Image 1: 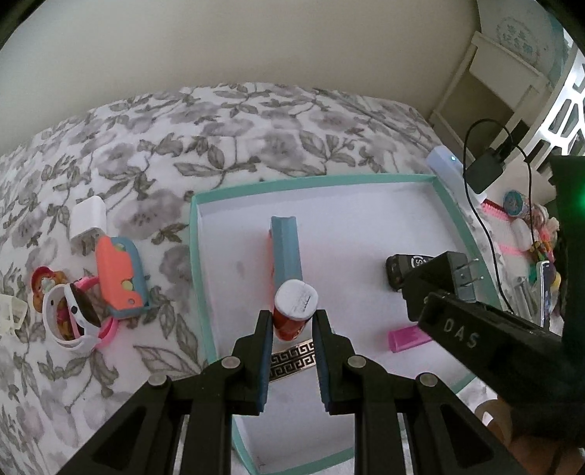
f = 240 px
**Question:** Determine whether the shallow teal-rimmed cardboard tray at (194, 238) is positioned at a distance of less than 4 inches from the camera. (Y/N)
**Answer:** N

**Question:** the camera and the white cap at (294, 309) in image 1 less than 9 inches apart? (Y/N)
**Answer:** Y

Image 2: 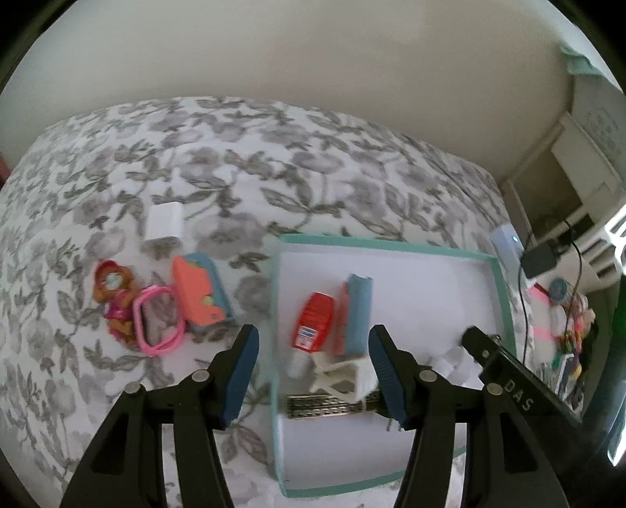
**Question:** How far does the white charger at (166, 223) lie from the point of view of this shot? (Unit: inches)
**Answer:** 7.9 inches

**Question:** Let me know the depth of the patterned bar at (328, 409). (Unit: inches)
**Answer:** 6.7 inches

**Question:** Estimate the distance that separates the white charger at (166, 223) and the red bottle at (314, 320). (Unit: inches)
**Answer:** 6.6 inches

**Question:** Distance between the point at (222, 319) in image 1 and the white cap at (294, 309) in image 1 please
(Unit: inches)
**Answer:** 3.5 inches

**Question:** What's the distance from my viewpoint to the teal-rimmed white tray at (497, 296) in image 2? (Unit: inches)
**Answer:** 10.0 inches

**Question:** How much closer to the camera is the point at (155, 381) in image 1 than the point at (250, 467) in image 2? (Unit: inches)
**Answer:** 3.6 inches

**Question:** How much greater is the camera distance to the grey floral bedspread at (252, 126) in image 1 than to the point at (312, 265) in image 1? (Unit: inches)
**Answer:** 3.5 inches

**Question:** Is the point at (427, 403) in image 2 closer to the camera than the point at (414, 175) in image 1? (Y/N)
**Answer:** Y

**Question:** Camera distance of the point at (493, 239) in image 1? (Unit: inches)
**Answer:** 11.2 inches

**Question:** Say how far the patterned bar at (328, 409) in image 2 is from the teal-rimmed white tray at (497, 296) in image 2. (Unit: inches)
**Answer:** 10.4 inches

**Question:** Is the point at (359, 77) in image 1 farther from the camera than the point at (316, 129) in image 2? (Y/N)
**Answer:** Y

